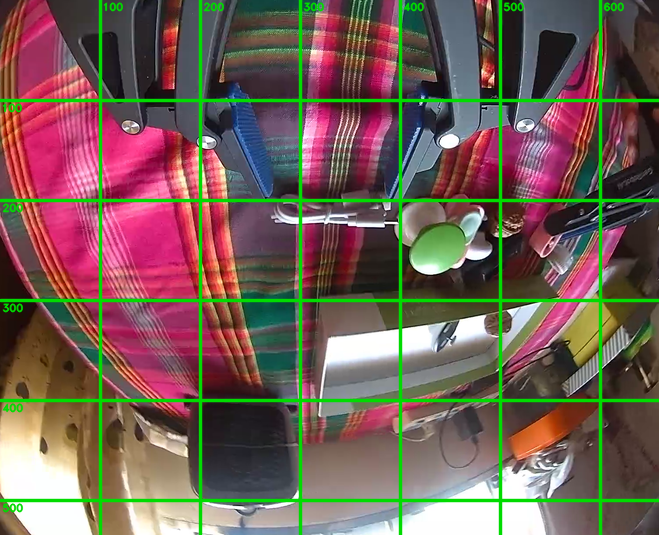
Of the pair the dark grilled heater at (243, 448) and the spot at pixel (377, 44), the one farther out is the dark grilled heater at (243, 448).
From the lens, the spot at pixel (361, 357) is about 0.25 meters away.
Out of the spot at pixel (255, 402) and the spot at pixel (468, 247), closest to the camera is the spot at pixel (468, 247).
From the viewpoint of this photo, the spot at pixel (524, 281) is 0.21 meters away.
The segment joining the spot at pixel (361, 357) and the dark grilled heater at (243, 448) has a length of 0.15 meters.
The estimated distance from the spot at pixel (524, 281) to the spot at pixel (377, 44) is 0.24 meters.
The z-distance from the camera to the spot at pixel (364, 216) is 0.13 meters.
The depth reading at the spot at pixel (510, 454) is 0.46 meters.
